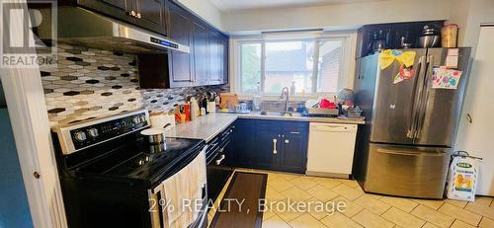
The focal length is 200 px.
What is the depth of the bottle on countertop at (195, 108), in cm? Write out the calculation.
Edge pixels: (193, 96), (195, 119)
True span ≈ 30.1 cm
Apparent span = √((195 − 193)² + (119 − 96)²) = 23 px
Depth = focal length × true span / apparent span = 200 × 30.1 / 23 = 261.7 cm
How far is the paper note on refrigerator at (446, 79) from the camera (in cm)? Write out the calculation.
Edge pixels: (432, 78), (460, 78)
True span ≈ 28.9 cm
Apparent span = 460 − 432 = 28 px
Depth = focal length × true span / apparent span = 200 × 28.9 / 28 = 206.4 cm
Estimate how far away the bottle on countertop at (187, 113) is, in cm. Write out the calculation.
Edge pixels: (186, 103), (187, 121)
True span ≈ 22.5 cm
Apparent span = √((187 − 186)² + (121 − 103)²) = 18 px
Depth = focal length × true span / apparent span = 200 × 22.5 / 18 = 250.0 cm
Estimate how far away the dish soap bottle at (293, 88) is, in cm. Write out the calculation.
Edge pixels: (292, 81), (293, 95)
True span ≈ 23.3 cm
Apparent span = √((293 − 292)² + (95 − 81)²) = 14 px
Depth = focal length × true span / apparent span = 200 × 23.3 / 14 = 332.9 cm
